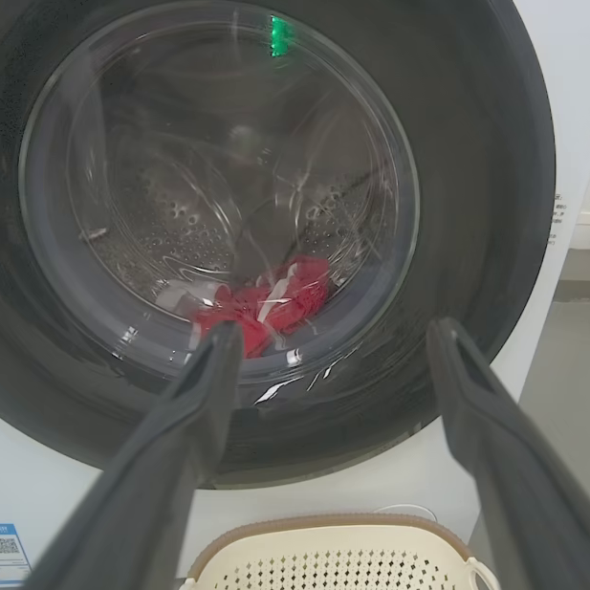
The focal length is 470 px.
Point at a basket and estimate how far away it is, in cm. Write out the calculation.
Location: (374, 561)
Endpoints: (195, 562), (480, 562)
Span in pixels = 480 - 195 = 285 px
True span: about 27.1 cm
Depth = focal length * true span / span in pixels = 470 * 27.1 / 285 = 44.7 cm
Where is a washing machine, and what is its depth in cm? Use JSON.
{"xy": [30, 179], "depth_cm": 33.7}
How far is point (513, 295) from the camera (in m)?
0.36
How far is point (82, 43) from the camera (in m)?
0.29
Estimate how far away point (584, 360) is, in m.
1.09
